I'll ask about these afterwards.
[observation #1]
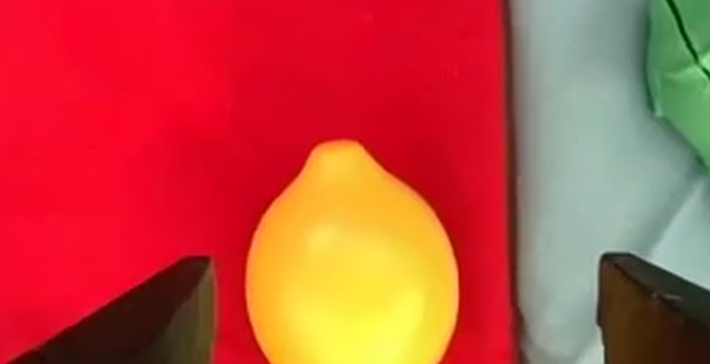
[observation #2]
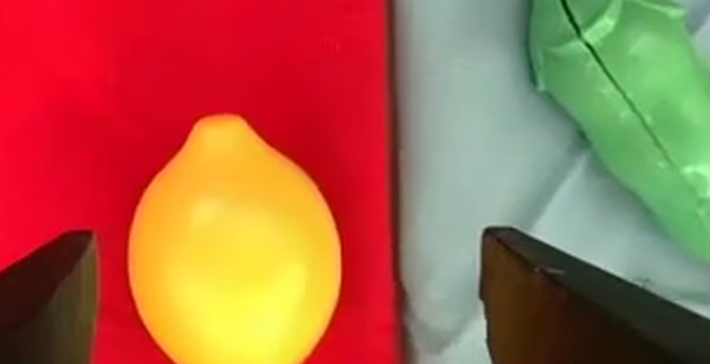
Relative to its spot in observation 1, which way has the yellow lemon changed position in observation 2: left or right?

left

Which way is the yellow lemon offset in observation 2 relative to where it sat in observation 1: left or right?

left

